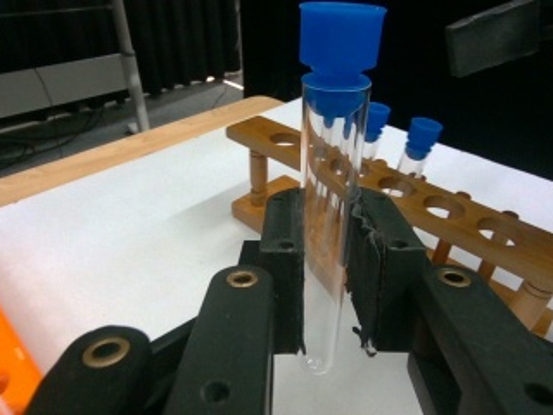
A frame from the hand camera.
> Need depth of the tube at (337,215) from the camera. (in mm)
approximately 81 millimeters
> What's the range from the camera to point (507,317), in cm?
approximately 5.9 centimeters
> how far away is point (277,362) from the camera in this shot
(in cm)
approximately 22.2 centimeters
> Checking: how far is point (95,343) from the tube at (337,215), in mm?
approximately 51 millimeters
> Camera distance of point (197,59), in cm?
approximately 234.7 centimeters
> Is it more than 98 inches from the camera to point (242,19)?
no
